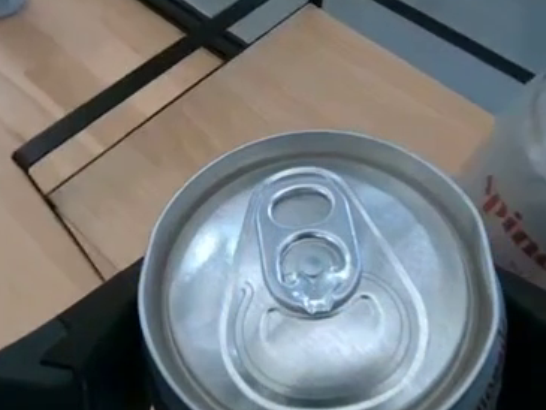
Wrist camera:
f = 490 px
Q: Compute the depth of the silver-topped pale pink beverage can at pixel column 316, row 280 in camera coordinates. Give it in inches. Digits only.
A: 3.1
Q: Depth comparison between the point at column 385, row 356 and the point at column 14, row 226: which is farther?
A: point at column 14, row 226
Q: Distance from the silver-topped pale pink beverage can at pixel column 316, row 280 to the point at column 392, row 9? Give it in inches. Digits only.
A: 75.1
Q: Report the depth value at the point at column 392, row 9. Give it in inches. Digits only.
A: 70.3
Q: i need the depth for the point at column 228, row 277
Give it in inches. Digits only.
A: 3.3
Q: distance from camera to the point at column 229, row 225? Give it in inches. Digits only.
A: 3.5
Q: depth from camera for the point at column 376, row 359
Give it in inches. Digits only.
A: 2.8
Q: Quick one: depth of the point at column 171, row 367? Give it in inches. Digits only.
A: 3.0
